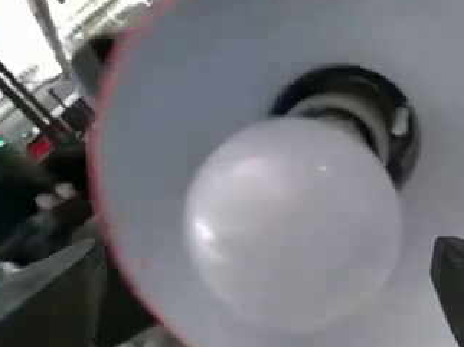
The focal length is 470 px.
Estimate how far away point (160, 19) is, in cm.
12.0
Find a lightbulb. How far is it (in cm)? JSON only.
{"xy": [293, 205], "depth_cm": 11.7}
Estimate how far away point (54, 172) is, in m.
0.27
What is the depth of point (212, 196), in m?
0.12
